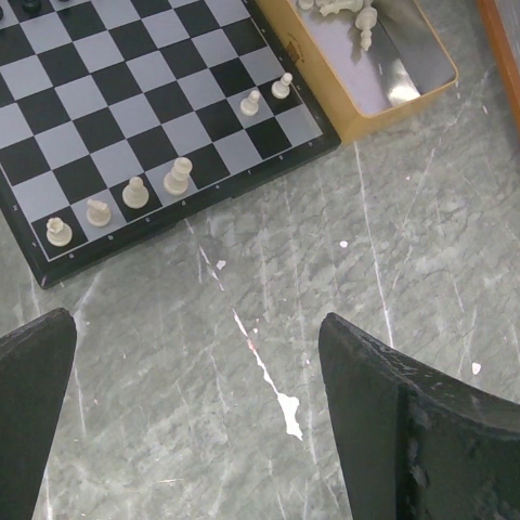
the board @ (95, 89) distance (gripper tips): 29.5 cm
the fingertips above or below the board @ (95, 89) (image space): below
